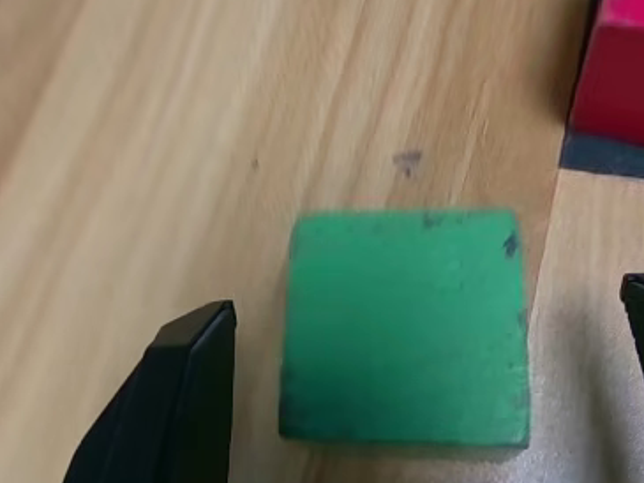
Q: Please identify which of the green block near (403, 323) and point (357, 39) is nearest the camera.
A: the green block near (403, 323)
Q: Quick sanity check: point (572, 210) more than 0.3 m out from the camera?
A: no
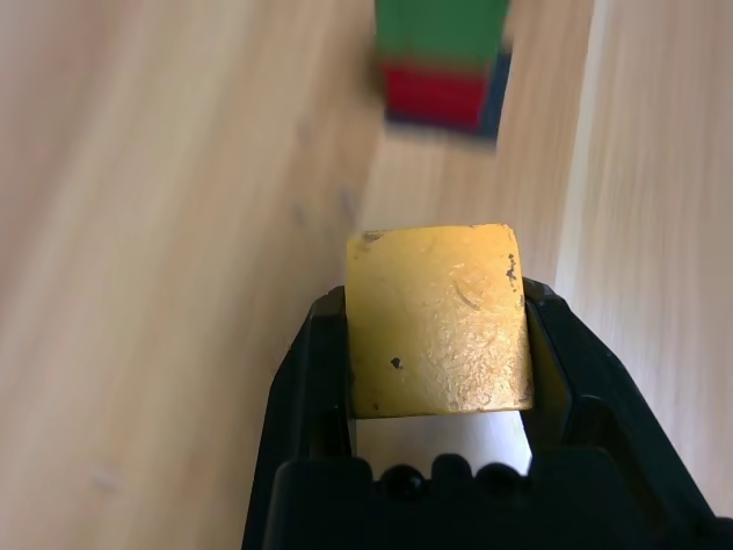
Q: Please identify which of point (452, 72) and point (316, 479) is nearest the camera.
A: point (316, 479)
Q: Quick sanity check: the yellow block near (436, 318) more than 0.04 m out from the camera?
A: yes
